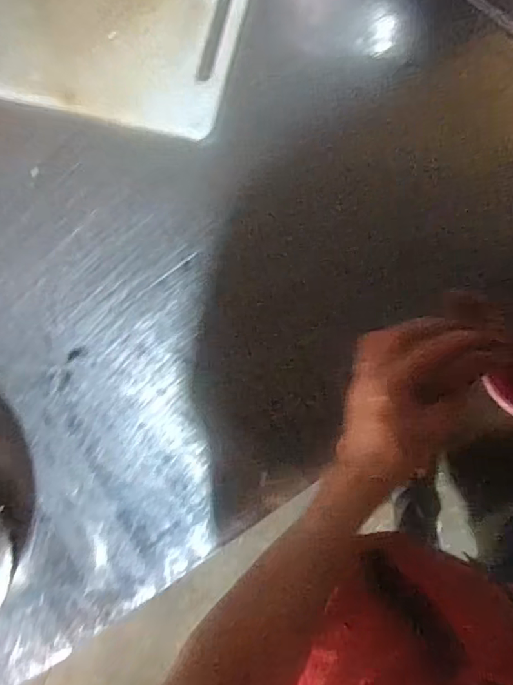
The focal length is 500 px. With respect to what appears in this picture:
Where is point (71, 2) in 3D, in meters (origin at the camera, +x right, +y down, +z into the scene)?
(-0.214, -0.397, 0.604)

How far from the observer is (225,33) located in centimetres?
56.1

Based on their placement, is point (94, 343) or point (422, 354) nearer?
point (422, 354)

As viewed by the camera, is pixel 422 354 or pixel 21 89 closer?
pixel 422 354

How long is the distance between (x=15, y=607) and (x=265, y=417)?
0.371 metres

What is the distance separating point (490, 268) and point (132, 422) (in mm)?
442

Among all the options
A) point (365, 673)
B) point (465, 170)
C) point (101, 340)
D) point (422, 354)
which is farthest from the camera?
point (101, 340)

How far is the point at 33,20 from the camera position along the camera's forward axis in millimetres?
622

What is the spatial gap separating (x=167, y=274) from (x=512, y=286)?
39.0 centimetres

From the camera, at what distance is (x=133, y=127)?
0.594 meters

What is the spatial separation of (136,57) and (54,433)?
1.442ft

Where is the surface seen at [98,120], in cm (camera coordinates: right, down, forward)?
(-18.5, -26.2, 60.7)

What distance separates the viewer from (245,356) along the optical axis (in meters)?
0.589

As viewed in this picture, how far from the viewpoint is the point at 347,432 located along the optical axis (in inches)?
16.90

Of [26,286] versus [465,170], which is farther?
[26,286]

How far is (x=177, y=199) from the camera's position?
58.5 centimetres

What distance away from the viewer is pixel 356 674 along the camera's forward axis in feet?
1.501

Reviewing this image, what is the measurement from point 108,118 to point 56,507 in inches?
17.94

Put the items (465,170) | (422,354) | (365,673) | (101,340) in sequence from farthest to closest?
(101,340) → (465,170) → (365,673) → (422,354)

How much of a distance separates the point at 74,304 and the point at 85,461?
18.2cm

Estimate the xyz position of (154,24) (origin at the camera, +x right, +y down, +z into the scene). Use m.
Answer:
(-0.113, -0.356, 0.572)

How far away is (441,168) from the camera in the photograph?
1.817 ft

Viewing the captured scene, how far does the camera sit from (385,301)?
0.595 metres
